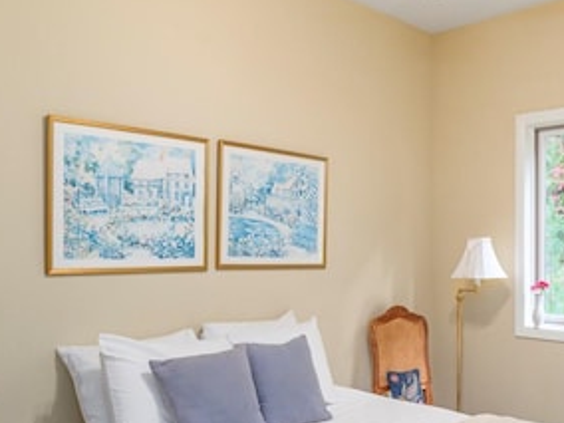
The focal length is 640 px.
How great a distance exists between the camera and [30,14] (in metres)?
2.74

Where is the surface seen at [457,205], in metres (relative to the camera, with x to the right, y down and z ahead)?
(1.13, -0.04, 4.00)

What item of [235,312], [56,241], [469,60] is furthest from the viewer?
[469,60]

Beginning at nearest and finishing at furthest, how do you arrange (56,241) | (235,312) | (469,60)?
(56,241), (235,312), (469,60)

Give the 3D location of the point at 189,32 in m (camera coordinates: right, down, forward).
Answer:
(-0.40, -0.82, 3.17)

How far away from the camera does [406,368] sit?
12.2ft

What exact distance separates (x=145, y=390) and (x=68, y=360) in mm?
366

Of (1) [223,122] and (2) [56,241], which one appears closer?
(2) [56,241]

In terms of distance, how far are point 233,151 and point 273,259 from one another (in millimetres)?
580

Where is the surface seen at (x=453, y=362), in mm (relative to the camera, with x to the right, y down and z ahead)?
(1096, 966, 3949)

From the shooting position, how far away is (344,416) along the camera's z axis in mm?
2774

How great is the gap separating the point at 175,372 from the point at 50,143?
1.02 meters

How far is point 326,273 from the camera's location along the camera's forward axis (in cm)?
362

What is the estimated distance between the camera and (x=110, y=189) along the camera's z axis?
2.88 metres

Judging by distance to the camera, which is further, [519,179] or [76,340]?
[519,179]

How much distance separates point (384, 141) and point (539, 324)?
145cm

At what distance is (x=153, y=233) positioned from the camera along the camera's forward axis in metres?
2.99

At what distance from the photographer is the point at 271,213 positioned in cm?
339

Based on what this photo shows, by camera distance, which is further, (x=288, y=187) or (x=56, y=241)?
(x=288, y=187)

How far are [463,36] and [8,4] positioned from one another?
2555mm

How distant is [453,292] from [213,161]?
1.78m

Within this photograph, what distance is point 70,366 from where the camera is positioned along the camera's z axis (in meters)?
2.66

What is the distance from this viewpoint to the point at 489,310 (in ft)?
12.4
